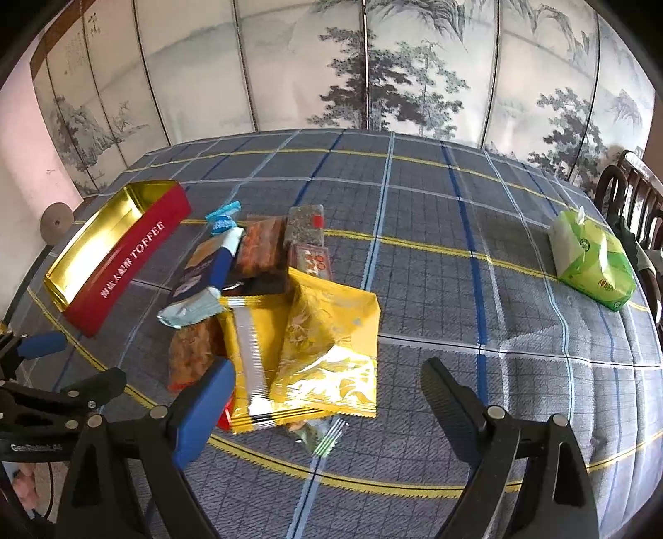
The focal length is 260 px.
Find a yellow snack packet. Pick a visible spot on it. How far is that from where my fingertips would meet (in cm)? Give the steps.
Where the fingertips would meet: pixel (328, 357), depth ≈ 12.9 cm
Yellow snack packet: pixel (327, 367), depth ≈ 14.6 cm
Forward = object depth − fingertip depth = 14.6 − 12.9 = 1.7 cm
Right of the fingertips ≈ 0.0 cm
Down from the fingertips ≈ 1.1 cm
Straight-line distance = √(forward² + right² + down²) = √(1.7² + 0.0² + 1.1²) = 2.0 cm
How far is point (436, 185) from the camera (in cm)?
32.0
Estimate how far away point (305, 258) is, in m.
0.21
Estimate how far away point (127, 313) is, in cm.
21.6
